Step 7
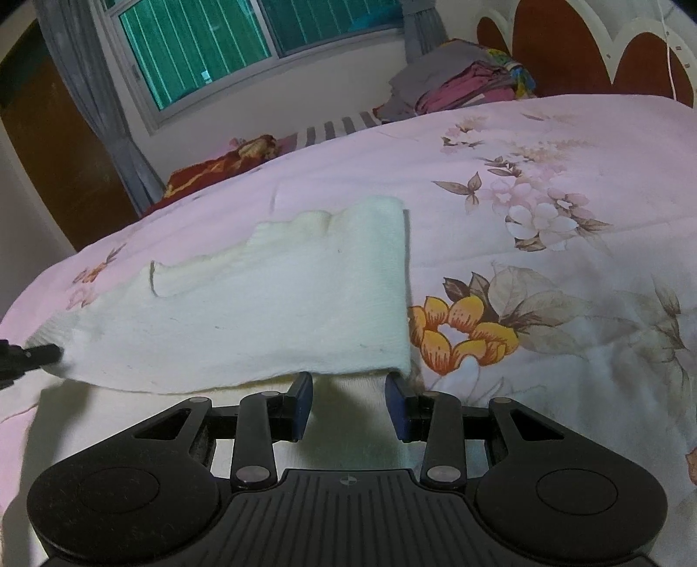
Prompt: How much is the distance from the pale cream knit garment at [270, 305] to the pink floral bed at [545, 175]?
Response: 0.265 m

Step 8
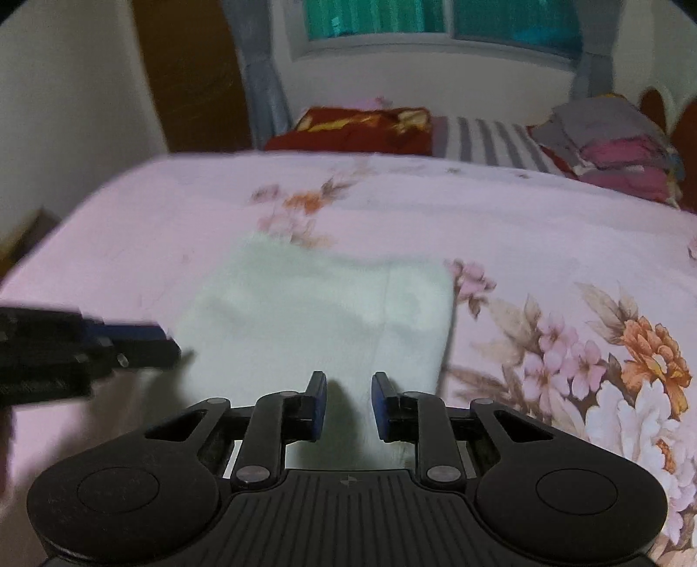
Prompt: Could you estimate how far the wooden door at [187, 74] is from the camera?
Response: 1.545 m

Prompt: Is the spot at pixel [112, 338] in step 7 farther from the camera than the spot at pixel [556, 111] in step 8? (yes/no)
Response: No

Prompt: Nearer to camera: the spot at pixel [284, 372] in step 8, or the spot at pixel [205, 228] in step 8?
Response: The spot at pixel [284, 372] in step 8

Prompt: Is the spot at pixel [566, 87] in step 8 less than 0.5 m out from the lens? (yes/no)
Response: No

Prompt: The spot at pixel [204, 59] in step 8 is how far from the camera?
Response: 1.457 m

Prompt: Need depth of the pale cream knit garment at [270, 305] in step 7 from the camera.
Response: 0.219 m

